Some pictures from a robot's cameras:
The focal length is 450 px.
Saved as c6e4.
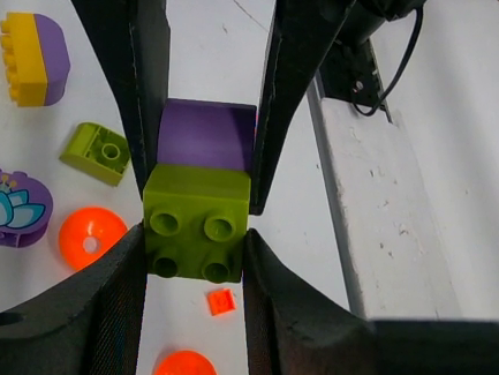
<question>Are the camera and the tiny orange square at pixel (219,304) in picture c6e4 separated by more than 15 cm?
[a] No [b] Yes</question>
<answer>[b] Yes</answer>
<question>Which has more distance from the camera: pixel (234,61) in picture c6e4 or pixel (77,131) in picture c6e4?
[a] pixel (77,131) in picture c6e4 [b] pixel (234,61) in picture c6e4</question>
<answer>[b] pixel (234,61) in picture c6e4</answer>
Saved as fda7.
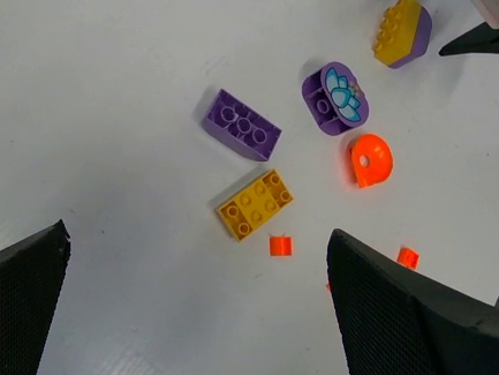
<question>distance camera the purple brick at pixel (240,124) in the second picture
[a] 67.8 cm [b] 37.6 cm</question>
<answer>[b] 37.6 cm</answer>
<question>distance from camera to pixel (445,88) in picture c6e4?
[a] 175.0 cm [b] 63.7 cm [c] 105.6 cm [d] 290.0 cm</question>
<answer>[b] 63.7 cm</answer>
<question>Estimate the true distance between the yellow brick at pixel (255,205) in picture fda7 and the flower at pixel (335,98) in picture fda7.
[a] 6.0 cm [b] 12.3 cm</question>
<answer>[b] 12.3 cm</answer>
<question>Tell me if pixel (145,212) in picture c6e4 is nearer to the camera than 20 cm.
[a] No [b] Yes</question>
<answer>[b] Yes</answer>
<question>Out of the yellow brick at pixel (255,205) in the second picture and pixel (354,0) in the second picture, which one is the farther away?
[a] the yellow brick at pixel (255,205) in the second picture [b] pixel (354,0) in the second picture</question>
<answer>[b] pixel (354,0) in the second picture</answer>
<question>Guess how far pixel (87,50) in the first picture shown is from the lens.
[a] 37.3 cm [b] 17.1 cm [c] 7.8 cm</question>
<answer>[a] 37.3 cm</answer>
